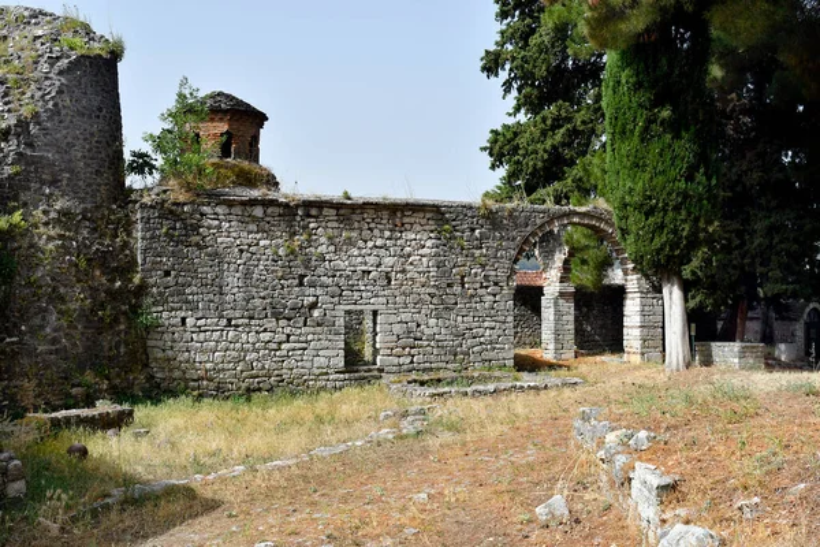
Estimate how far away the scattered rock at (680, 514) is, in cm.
512.5
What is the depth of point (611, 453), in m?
6.688
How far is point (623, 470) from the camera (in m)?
6.215
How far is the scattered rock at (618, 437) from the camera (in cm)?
703.5
